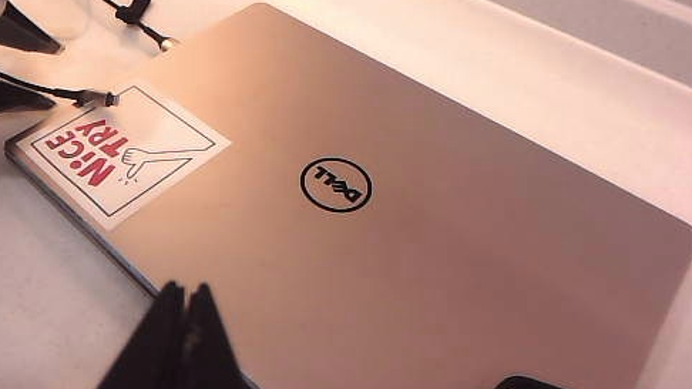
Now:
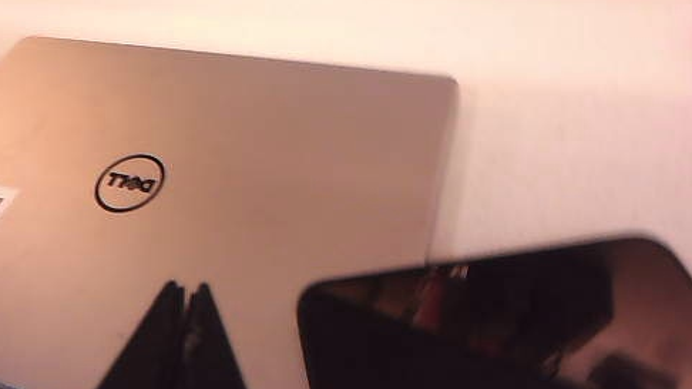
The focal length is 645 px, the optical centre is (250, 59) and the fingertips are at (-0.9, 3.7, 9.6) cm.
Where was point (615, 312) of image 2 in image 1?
out of view
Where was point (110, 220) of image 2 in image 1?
[309, 210]
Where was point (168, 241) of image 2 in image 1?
[361, 257]
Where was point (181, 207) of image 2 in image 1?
[380, 231]
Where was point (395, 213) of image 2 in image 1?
[607, 343]
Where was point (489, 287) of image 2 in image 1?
out of view
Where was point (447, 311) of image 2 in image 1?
out of view
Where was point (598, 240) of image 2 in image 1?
out of view
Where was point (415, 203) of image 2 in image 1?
[631, 342]
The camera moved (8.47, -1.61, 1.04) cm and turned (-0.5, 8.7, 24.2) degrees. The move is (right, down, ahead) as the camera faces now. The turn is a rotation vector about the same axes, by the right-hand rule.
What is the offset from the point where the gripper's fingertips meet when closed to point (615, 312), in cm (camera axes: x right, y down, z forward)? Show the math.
In image 1: out of view, so can't triangulate
Estimated depth ≈ 26.8 cm
Right of the camera = (x - centre x) * depth / focal length = (615 - 250) * 26.8 / 645 = 15.2 cm
Down from the camera = (y - centre y) * depth / focal length = (312 - 59) * 26.8 / 645 = 10.5 cm
From the fingertips = (right, down, depth) - fingertips = (15.2, 10.5, 26.8) - (-0.9, 3.7, 9.6) = (16.1, 6.8, 17.2) cm
Would closing now pinch that exact spot? no
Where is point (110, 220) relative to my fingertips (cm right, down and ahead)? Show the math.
In image 1: (309, 210)
Lens distortion: small
Corrected for the turn = (309, 210) rotated by (0.5, -8.7, -24.2) degrees = (269, 186)
Disparity in x = 269 - 110 = 159 px
Pixels from centre = 269 - 250 = 19 px
Depth = (focal length * move right - pixels from centre * move ahead) / disparity = (645 * 8.47 - 19 * 1.04) / 159 = (5463.15 - 19.76) / 159 = 5443.39 / 159 = 34.2 cm
Right of the camera = (x - centre x) * depth / focal length = (110 - 250) * 34.2 / 645 = -7.4 cm
Down from the camera = (y - centre y) * depth / focal length = (220 - 59) * 34.2 / 645 = 8.5 cm
From the fingertips = (right, down, depth) - fingertips = (-7.4, 8.5, 34.2) - (-0.9, 3.7, 9.6) = (-6.5, 4.8, 24.6) cm
Would closing now pinch that exact spot? no
